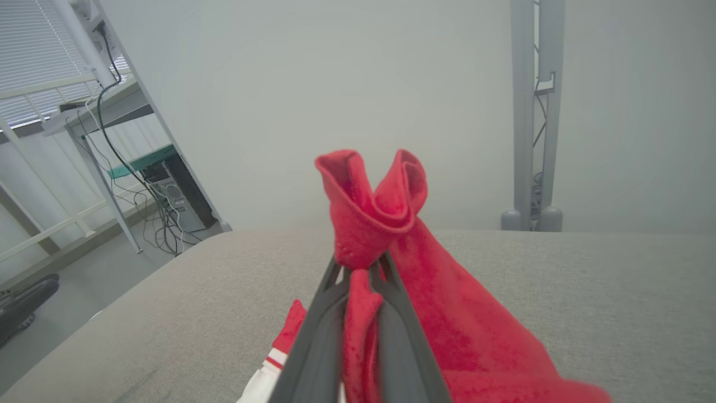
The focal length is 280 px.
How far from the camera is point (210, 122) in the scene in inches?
31.88

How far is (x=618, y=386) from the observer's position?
0.168 metres

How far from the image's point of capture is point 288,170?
2.609 ft

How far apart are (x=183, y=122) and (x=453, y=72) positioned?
802mm

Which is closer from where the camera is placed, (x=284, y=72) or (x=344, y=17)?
(x=344, y=17)

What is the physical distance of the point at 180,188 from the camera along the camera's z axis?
1.623 meters

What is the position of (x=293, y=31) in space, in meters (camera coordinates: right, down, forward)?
(-0.135, -0.408, 0.577)

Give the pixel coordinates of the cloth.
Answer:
(374,207)

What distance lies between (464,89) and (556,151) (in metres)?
0.210

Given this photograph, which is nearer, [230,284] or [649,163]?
[230,284]

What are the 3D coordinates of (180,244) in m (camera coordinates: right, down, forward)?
(-1.085, 0.127, 1.675)

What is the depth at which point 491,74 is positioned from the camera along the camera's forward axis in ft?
1.591

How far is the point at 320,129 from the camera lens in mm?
681

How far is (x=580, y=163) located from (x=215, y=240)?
74.8 cm

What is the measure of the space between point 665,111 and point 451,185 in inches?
14.31

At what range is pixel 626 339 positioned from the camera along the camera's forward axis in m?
0.192

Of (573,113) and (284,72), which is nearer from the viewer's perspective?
(573,113)

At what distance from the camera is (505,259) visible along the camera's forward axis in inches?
11.95
